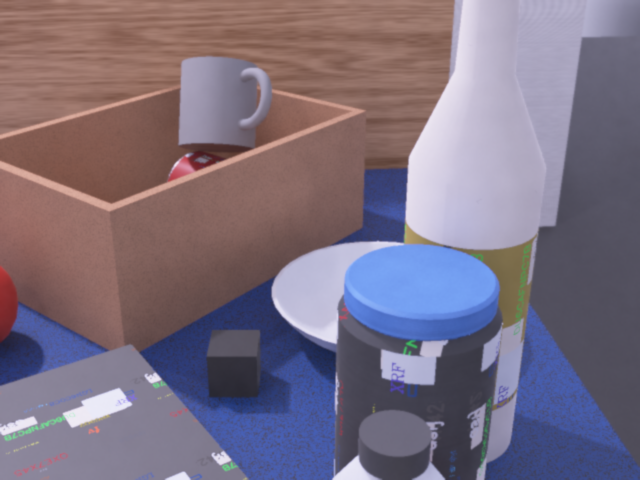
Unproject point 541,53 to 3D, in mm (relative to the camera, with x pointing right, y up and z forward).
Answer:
(625, 526, 2366)

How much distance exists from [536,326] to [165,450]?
0.321 m

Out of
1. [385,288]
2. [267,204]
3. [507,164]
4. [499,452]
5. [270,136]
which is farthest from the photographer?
[270,136]

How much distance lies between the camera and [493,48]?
42.9 centimetres

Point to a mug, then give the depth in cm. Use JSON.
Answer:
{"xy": [221, 104], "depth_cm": 74.9}

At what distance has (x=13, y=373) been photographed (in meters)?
0.606

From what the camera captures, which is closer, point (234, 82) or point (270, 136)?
point (234, 82)

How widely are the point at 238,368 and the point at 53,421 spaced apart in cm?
12.4

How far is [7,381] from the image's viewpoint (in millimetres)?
597

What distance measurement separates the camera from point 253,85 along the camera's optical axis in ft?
2.533

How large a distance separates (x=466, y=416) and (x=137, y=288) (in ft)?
0.953

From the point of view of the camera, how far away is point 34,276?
667 millimetres

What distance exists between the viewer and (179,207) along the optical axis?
62.3 cm

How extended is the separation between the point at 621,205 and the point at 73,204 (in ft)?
8.101

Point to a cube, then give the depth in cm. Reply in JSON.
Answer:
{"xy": [234, 364], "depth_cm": 56.9}

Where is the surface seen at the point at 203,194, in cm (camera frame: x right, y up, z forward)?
(-8.9, 3.5, 64.0)

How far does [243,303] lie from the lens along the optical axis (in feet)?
2.291

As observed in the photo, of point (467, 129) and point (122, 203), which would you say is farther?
point (122, 203)

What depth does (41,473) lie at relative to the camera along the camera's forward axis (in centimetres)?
47.5
